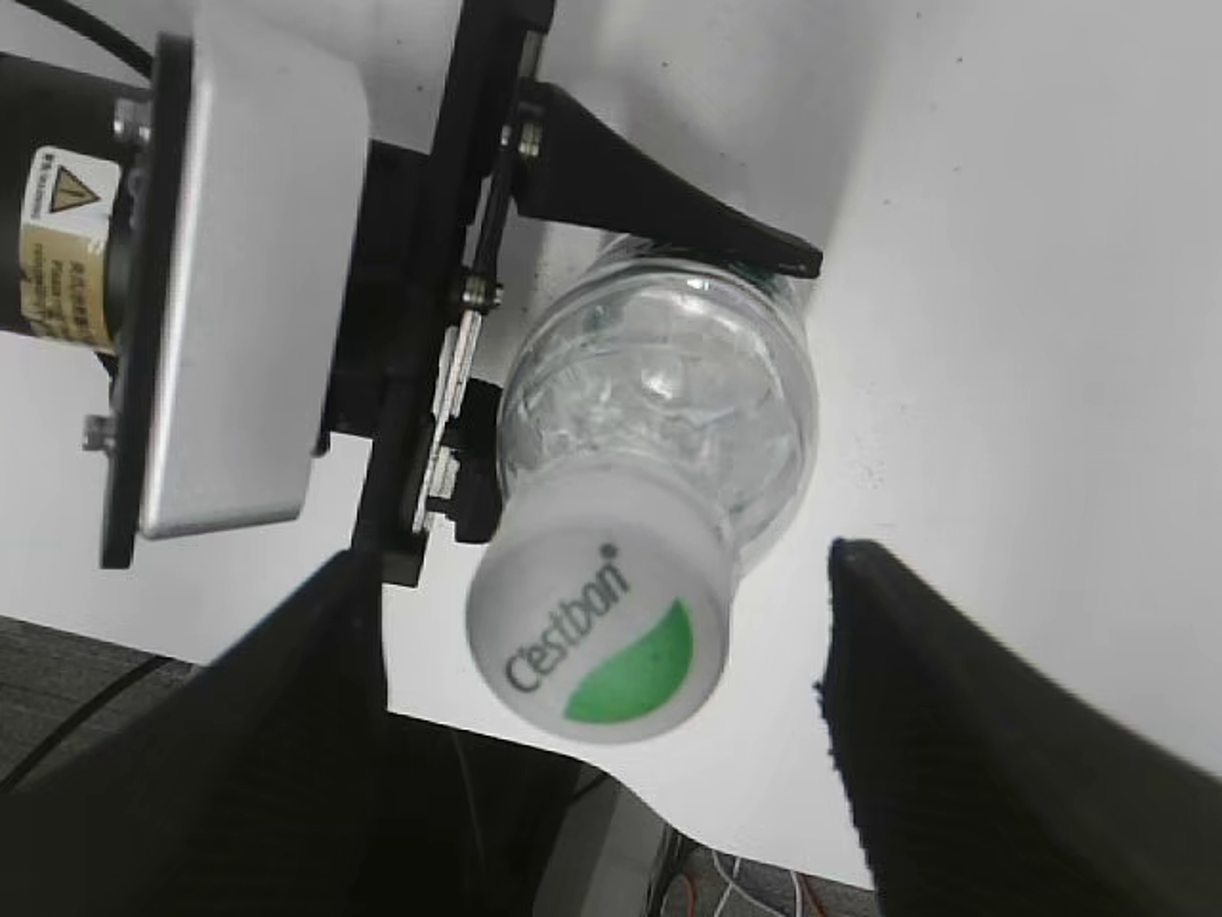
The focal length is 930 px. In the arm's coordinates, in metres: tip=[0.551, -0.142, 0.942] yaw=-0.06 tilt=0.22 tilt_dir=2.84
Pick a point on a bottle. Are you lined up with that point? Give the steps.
Bottle: at (655, 434)
Going straight down, the gripper lands at: (606, 620)
Error right in the picture ≈ 0.001 m
Error up in the picture ≈ 0.012 m
Picture right, in the arm's axes = (cos(yaw), sin(yaw)) = (cos(-0.06), sin(-0.06)) = (0.998, -0.060)
Picture up, in the arm's axes = (-sin(yaw), cos(yaw)) = (0.060, 0.998)
Move = error right · picture right + error up · picture up = 0.001 · (0.998, -0.060) + 0.012 · (0.060, 0.998) = (0.002, 0.012) m
Target = tip + move = (0.551, -0.142) + (0.002, 0.012) = (0.553, -0.130) m
Distance to move = √(0.002² + 0.012²) = 0.012 m
Lined up (within 0.02 m)? 0.012 < 0.02, so yes
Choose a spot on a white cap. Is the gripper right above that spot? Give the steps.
White cap: at (600, 597)
Going straight down, the gripper lands at: (606, 620)
Error right in the picture ≈ 0.002 m
Error up in the picture ≈ 0.012 m
Picture right, in the arm's axes = (cos(yaw), sin(yaw)) = (cos(-0.06), sin(-0.06)) = (0.998, -0.060)
Picture up, in the arm's axes = (-sin(yaw), cos(yaw)) = (0.060, 0.998)
Move = error right · picture right + error up · picture up = 0.002 · (0.998, -0.060) + 0.012 · (0.060, 0.998) = (0.003, 0.012) m
Target = tip + move = (0.551, -0.142) + (0.003, 0.012) = (0.554, -0.130) m
Distance to move = √(0.003² + 0.012²) = 0.012 m
Lined up (within 0.02 m)? 0.012 < 0.02, so yes
